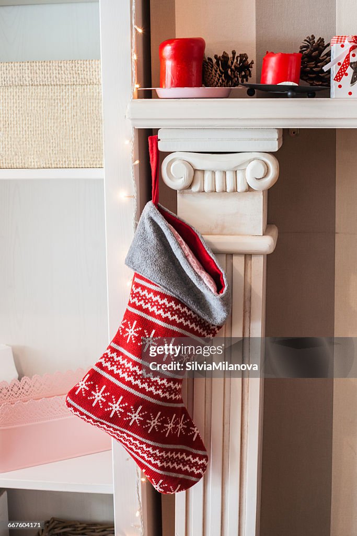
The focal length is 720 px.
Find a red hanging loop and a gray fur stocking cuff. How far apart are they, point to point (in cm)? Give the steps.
Red hanging loop: at (154, 166), depth ≈ 109.6 cm
Gray fur stocking cuff: at (175, 264), depth ≈ 107.9 cm
Offset across the image ≈ 15.3 cm
Depth offset = 109.6 − 107.9 = 1.7 cm
Distance = √(offset across the image² + depth offset²) = √(15.3² + 1.7²) = 15.4 cm
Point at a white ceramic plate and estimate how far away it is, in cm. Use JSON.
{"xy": [193, 92], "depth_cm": 105.9}
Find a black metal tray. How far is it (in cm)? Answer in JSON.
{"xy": [285, 89], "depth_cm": 105.6}
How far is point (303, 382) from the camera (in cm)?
132.7
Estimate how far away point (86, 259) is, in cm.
141.8
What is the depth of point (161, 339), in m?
1.07
